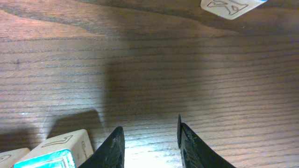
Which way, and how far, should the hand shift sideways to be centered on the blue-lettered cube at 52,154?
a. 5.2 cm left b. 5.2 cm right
a
